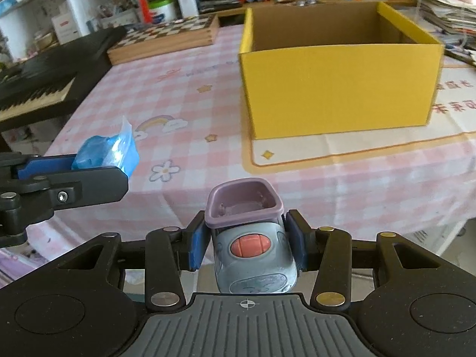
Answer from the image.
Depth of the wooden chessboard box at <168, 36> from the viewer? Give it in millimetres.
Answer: approximately 628mm
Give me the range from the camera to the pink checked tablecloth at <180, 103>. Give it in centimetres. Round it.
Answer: approximately 46cm
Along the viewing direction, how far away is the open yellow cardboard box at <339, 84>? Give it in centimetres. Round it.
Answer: approximately 29cm
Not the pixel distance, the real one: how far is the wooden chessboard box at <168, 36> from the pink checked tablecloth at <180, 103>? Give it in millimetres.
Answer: approximately 271mm
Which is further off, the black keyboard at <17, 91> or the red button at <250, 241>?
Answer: the black keyboard
